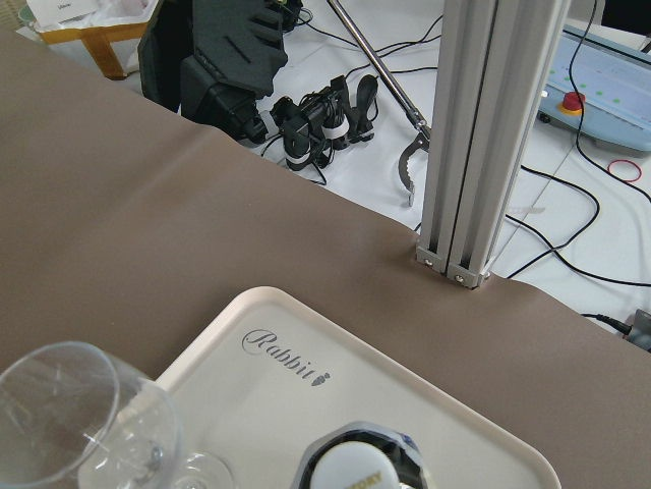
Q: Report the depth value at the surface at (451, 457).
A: Roughly 0.352 meters.
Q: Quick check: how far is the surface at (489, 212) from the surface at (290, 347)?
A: ~0.205 meters
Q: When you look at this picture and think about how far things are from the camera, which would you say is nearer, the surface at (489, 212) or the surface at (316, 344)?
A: The surface at (489, 212), it seems.
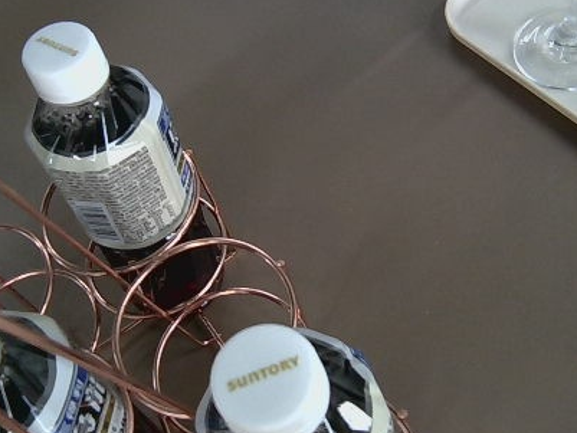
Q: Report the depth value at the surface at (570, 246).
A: Roughly 0.398 meters.
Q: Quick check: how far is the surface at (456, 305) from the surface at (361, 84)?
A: ~0.177 meters
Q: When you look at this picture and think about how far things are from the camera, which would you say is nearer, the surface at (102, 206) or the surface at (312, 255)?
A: The surface at (102, 206), it seems.
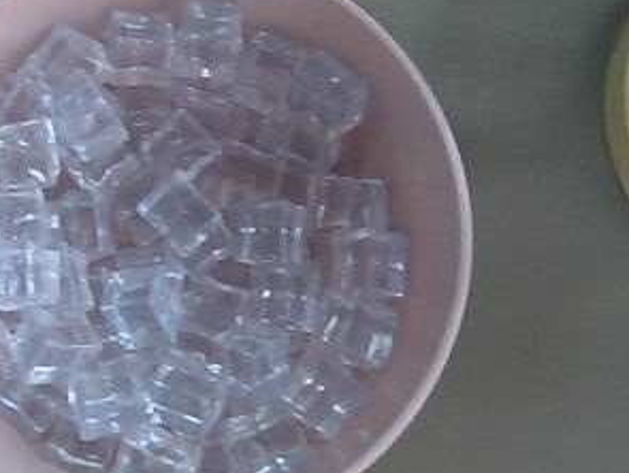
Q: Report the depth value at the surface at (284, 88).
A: Roughly 0.372 meters.
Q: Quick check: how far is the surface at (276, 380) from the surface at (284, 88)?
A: ~0.109 meters
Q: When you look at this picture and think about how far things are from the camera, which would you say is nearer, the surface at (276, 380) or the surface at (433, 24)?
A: The surface at (276, 380), it seems.
